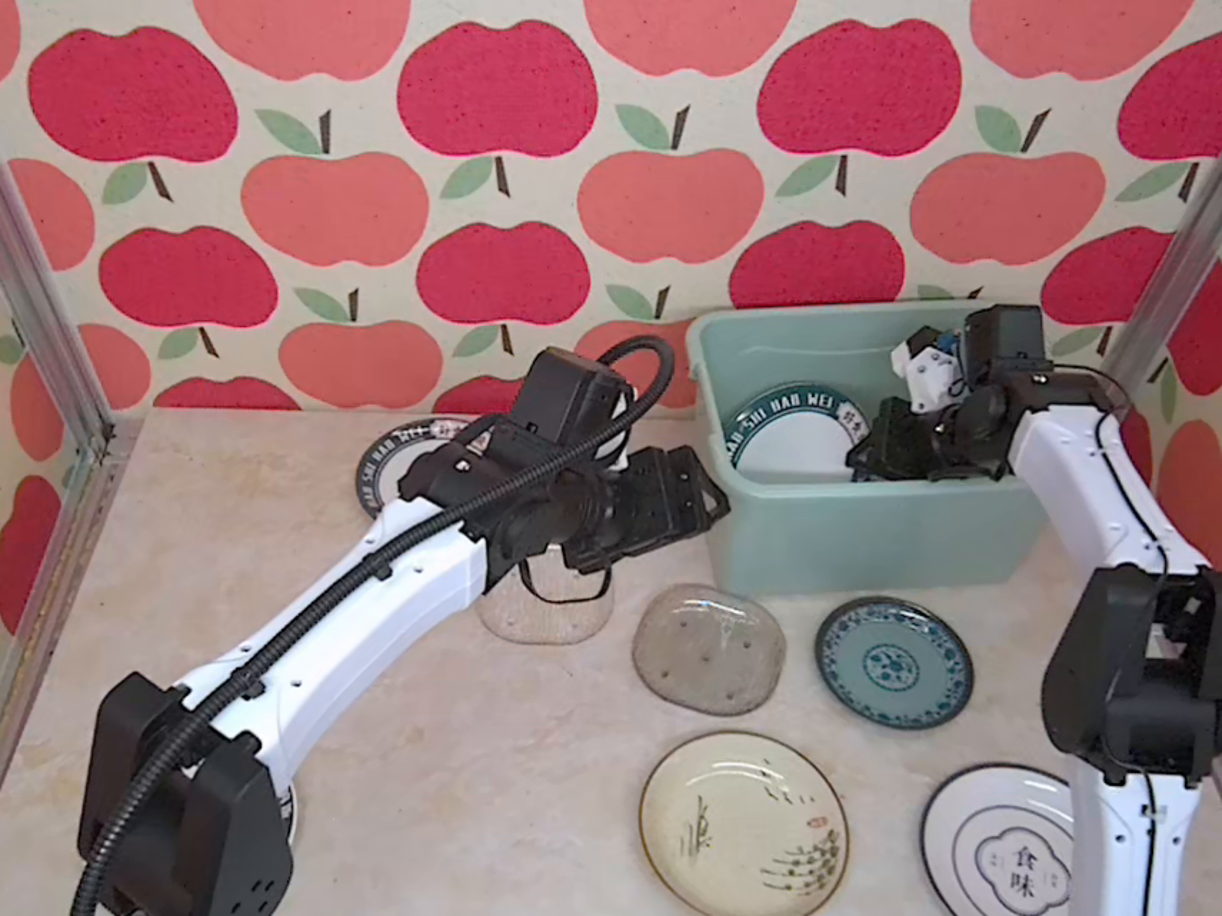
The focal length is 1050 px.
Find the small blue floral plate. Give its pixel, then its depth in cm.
(901, 666), 102.3 cm
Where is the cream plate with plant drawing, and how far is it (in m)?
(742, 830), 0.922 m
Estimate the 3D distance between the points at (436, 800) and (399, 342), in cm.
52.0
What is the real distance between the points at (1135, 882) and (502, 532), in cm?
44.7
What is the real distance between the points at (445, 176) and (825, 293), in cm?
43.0
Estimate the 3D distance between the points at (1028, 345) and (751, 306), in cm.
34.0
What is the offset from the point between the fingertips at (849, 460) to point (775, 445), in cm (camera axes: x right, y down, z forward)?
-6.1, -2.0, 6.0
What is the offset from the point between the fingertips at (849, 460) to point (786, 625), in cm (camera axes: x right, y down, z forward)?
-6.0, 16.5, 1.2
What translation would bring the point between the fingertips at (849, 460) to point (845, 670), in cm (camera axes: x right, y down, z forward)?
-1.3, 20.6, -2.8
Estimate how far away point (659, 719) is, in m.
0.990
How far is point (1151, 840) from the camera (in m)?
0.642
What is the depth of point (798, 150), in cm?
101.0
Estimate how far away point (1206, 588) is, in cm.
63.5
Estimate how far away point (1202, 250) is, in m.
1.046
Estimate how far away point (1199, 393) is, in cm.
108.0
